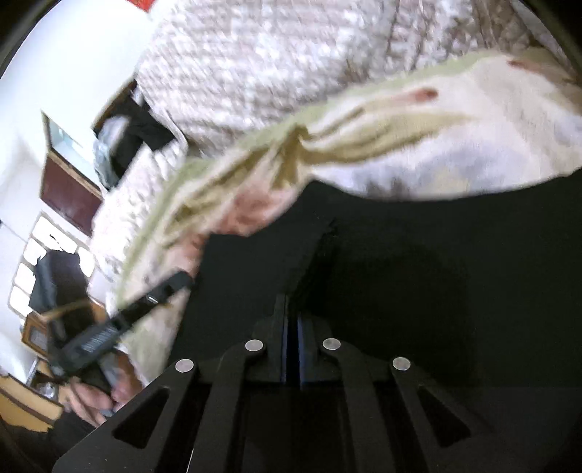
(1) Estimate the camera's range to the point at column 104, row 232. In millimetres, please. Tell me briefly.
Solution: Somewhere near 422 millimeters.
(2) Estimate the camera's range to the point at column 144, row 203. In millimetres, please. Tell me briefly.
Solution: Somewhere near 472 millimeters.
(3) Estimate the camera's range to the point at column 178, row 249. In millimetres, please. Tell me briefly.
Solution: Somewhere near 348 millimeters.
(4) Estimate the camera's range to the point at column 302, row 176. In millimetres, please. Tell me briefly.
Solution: Somewhere near 254 millimeters.
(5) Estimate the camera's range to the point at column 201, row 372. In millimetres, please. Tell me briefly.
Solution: Somewhere near 68 millimeters.
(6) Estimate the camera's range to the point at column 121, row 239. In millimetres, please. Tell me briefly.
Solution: Somewhere near 427 millimeters.
